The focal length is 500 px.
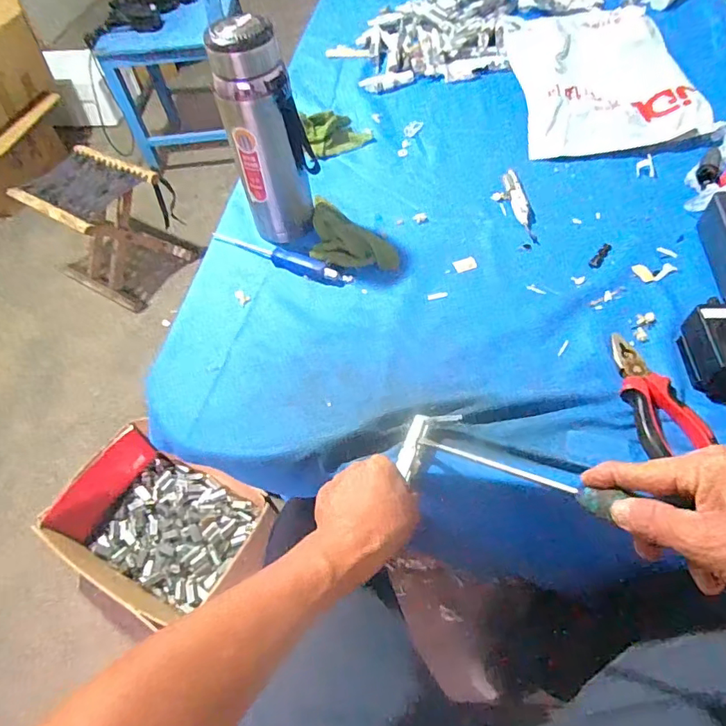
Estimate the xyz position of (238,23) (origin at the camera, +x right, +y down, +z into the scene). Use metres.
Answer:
(-0.118, -0.324, 0.476)

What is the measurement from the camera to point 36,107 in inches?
67.95

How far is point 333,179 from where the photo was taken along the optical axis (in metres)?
0.715

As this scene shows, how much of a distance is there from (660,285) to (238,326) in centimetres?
47.3

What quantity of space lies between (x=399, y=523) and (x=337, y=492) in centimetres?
5.9

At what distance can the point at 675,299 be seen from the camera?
0.539 meters

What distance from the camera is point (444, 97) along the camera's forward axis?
2.671ft

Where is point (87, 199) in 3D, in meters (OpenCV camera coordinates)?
(-0.738, -0.438, 1.339)

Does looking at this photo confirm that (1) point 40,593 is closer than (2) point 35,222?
Yes

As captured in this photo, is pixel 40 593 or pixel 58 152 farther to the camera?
pixel 58 152

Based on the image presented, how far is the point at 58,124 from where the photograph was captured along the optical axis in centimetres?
196.7

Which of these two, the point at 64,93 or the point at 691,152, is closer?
the point at 691,152

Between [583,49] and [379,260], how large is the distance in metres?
0.560

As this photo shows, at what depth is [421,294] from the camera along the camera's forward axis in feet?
1.888

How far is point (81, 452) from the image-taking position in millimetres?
1296

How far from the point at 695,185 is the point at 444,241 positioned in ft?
1.072

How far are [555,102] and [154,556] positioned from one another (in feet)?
3.582

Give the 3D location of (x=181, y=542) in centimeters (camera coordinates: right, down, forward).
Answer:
(-37.7, 37.4, 103.9)

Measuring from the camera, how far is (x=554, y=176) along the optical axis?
0.672 metres

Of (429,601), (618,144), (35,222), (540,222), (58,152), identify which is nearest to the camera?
(540,222)

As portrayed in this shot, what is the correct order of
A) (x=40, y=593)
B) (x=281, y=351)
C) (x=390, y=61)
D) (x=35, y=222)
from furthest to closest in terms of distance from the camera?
1. (x=35, y=222)
2. (x=40, y=593)
3. (x=390, y=61)
4. (x=281, y=351)

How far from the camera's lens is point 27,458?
127.1 cm

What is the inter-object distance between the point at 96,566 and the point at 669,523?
3.459 ft
